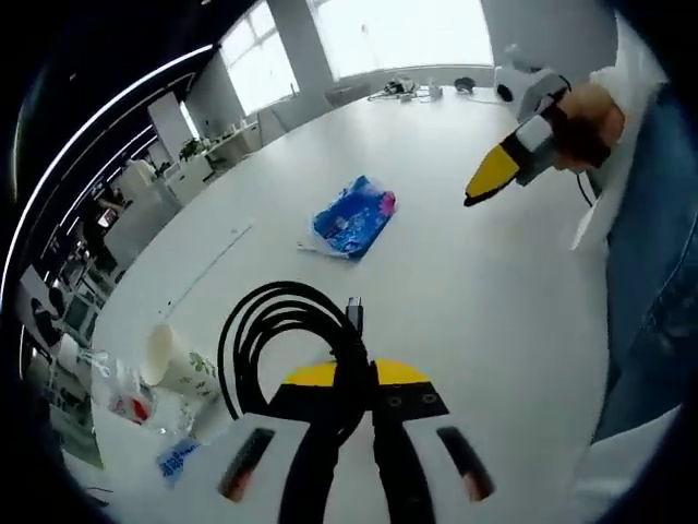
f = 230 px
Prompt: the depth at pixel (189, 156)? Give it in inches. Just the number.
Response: 99.0

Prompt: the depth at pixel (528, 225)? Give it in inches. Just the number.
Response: 9.1

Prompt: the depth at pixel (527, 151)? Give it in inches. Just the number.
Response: 5.0

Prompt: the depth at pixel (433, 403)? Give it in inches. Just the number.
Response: 2.8

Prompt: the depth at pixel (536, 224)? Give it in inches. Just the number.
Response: 9.0

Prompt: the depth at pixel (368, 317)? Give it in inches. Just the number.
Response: 8.5

